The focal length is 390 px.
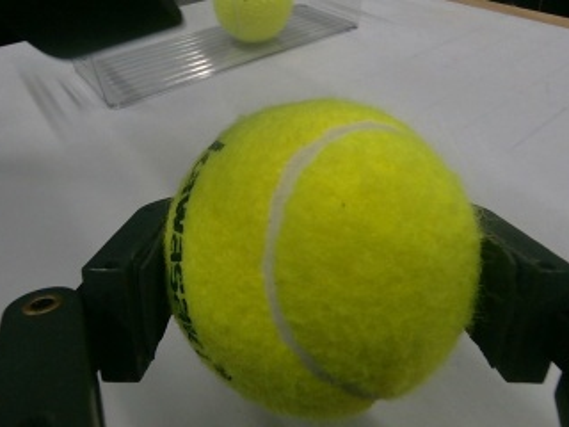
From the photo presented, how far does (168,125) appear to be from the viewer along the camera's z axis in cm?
25.0

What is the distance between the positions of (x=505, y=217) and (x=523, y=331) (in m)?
0.13

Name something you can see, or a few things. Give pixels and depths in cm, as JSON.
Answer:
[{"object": "tray", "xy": [196, 57], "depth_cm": 32.8}, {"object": "ball", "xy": [320, 258], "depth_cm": 5.2}]

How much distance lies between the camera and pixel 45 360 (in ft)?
0.17

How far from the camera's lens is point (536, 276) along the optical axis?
0.07 metres

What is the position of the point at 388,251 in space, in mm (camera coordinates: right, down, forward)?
(14, 5, 52)

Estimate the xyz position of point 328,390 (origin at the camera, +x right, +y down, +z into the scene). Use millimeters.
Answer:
(7, 27, 60)

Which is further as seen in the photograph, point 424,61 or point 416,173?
point 424,61

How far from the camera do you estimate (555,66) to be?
30.3 cm

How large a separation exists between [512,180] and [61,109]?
0.29 metres

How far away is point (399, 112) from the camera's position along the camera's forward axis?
25.6 cm

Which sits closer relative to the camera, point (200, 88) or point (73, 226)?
point (73, 226)

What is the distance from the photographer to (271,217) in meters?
0.05

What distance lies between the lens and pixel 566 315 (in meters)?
0.07

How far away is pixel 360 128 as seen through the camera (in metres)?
0.06

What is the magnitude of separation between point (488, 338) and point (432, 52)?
0.31m

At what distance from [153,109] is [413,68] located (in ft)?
0.66

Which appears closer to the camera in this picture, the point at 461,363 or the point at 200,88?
the point at 461,363
